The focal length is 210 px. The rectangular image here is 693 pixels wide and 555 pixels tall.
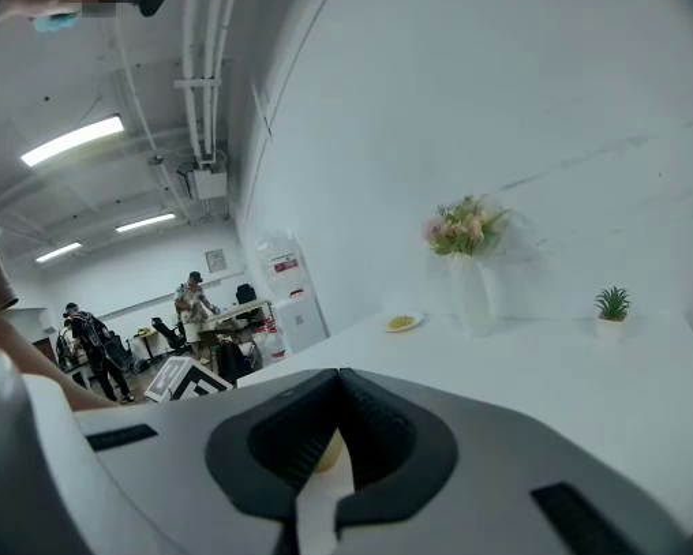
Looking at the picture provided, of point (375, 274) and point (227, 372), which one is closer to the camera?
point (375, 274)

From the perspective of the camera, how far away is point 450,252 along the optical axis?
0.425 m

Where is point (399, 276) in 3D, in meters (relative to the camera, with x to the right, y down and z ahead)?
(0.190, -0.004, 0.735)

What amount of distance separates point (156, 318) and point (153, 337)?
41.29 inches

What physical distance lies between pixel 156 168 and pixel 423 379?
14.611 ft

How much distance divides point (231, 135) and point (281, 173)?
2.069 metres

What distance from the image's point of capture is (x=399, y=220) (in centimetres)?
65.4

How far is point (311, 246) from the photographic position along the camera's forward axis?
4.246ft

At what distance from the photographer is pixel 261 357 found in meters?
2.582

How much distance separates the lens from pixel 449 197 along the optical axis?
19.16 inches

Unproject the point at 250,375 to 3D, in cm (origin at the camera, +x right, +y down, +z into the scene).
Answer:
(-30.5, 31.8, 59.2)

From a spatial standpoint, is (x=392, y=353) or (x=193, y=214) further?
(x=193, y=214)

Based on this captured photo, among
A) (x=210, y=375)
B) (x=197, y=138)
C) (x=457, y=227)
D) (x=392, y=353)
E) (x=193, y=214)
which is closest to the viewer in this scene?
(x=210, y=375)

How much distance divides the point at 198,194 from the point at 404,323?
3.883 m

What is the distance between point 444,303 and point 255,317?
512.9 cm

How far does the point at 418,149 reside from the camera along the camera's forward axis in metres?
0.506

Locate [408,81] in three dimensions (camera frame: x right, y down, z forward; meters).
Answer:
(0.181, -0.550, 0.433)

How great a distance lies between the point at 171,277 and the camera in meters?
3.968

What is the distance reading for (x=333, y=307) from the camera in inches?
50.77

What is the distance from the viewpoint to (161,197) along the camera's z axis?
3.166 metres

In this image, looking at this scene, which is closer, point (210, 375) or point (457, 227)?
point (210, 375)

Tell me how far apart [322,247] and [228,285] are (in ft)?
15.134

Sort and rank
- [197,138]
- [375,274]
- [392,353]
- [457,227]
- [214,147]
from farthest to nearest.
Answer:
[214,147], [197,138], [375,274], [392,353], [457,227]
